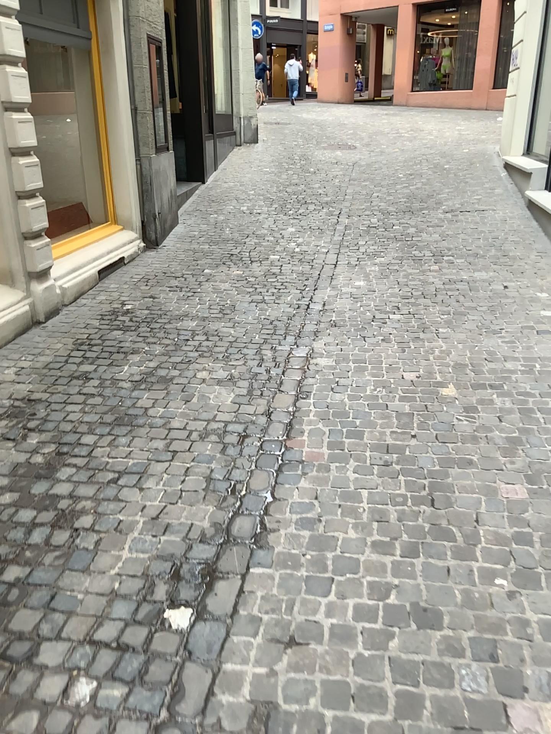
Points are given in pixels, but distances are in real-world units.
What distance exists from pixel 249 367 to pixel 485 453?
5.11 ft

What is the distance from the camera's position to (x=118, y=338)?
423cm

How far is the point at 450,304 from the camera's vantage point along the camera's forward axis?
4.82 m

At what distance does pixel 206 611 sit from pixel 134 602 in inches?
9.7

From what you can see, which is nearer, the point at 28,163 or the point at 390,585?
the point at 390,585

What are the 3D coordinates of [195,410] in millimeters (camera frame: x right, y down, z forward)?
(-429, 277, 3309)

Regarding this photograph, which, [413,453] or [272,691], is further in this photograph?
[413,453]

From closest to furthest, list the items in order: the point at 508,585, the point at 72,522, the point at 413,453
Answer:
1. the point at 508,585
2. the point at 72,522
3. the point at 413,453

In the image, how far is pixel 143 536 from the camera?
92.6 inches

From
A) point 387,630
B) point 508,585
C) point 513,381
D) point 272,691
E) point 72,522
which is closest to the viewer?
point 272,691

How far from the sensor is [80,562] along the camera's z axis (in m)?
2.21

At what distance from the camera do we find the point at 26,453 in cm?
291

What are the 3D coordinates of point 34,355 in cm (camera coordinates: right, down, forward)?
(-156, -2, 398)

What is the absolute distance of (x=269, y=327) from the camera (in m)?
4.47

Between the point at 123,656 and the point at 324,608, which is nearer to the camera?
the point at 123,656

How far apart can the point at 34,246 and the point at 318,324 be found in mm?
2145

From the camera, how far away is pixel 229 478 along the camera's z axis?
8.89ft

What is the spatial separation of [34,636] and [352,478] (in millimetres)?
1387

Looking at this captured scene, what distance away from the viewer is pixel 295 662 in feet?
5.94

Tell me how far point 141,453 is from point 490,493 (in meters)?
1.58

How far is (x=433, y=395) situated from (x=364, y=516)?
119cm

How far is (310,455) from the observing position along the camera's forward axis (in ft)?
9.44

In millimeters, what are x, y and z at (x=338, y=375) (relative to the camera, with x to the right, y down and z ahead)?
(390, 101, 3701)
